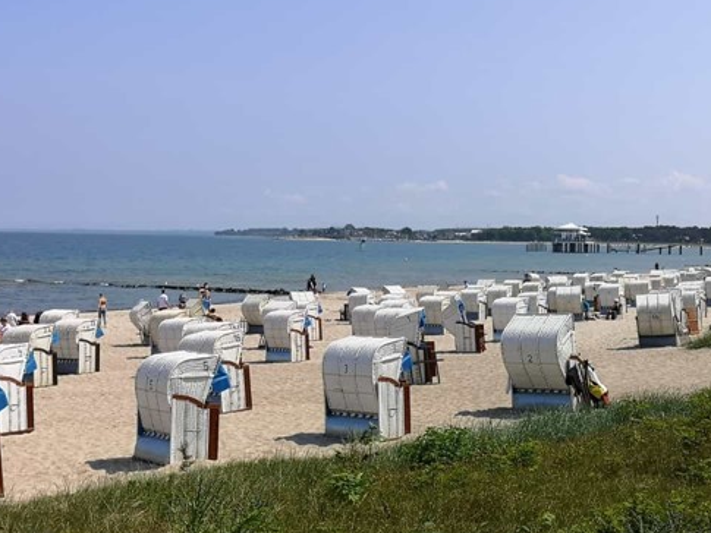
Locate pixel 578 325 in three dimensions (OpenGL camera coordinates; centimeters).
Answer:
(836, -223, -3746)

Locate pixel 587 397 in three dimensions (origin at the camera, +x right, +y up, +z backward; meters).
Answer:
(3.96, -2.24, -17.11)

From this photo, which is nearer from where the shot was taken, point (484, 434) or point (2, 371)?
point (484, 434)

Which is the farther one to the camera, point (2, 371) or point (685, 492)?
point (2, 371)

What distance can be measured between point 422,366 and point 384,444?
812cm

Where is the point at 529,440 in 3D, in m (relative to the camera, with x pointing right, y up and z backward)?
(2.14, -2.13, -12.28)

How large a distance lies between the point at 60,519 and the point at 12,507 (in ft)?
4.08

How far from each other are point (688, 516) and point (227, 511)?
3264mm

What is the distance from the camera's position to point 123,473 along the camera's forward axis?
13.4m

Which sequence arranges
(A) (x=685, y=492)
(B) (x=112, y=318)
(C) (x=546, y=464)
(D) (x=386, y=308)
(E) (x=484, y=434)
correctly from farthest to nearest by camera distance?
(B) (x=112, y=318)
(D) (x=386, y=308)
(E) (x=484, y=434)
(C) (x=546, y=464)
(A) (x=685, y=492)

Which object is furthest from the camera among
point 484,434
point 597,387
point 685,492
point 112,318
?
point 112,318

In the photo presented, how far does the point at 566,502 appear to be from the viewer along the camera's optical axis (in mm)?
8365

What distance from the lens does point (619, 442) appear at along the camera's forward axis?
37.7 feet

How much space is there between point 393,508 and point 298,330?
62.9ft

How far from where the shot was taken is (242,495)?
822cm

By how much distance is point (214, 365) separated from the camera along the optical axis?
47.8 feet

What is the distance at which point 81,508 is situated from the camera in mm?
8236

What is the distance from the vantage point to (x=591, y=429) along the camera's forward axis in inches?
528

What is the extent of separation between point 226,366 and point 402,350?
162 inches

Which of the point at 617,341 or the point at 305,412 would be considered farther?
the point at 617,341

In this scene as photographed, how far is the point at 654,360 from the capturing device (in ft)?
83.9

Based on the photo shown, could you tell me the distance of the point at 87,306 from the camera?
59.0 metres

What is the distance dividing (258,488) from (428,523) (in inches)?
90.8
